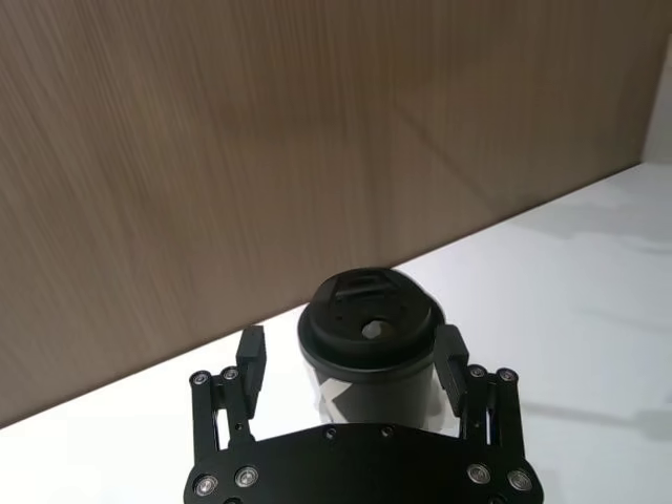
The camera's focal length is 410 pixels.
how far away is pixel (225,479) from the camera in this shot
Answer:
Roughly 0.102 meters.
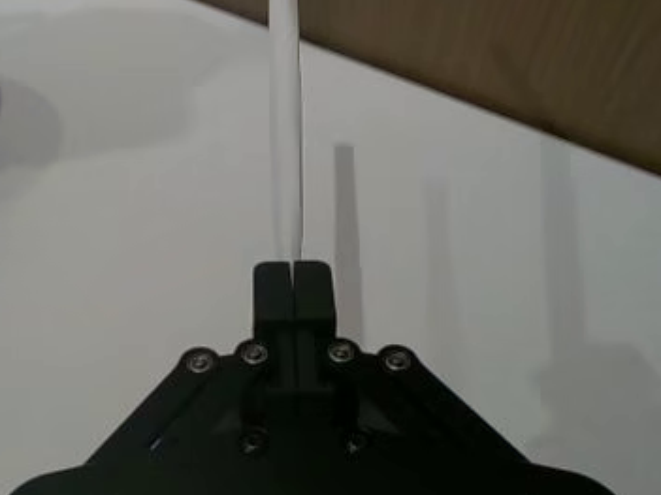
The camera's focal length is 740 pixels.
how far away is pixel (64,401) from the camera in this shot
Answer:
Roughly 0.236 meters.
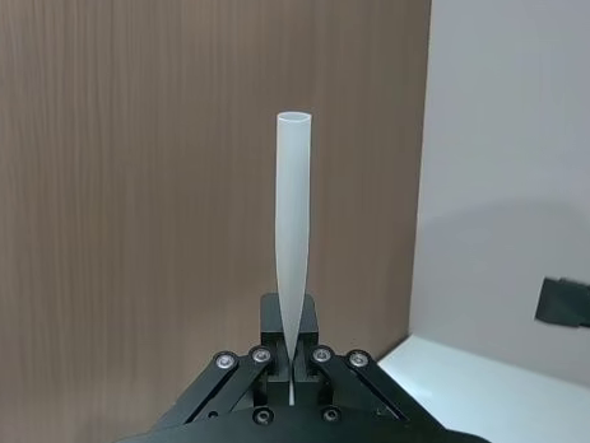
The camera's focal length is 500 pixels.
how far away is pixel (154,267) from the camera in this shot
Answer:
Roughly 0.392 meters.
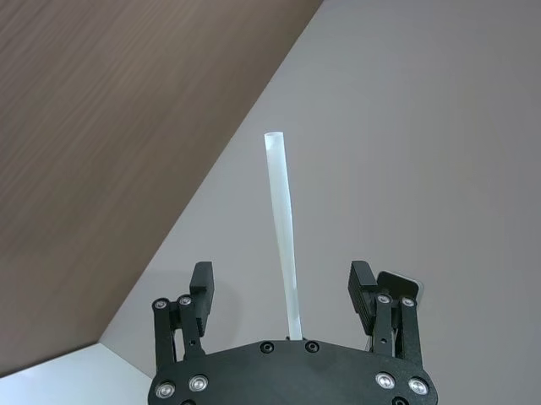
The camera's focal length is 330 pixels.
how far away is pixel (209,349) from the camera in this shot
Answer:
Roughly 0.740 meters.
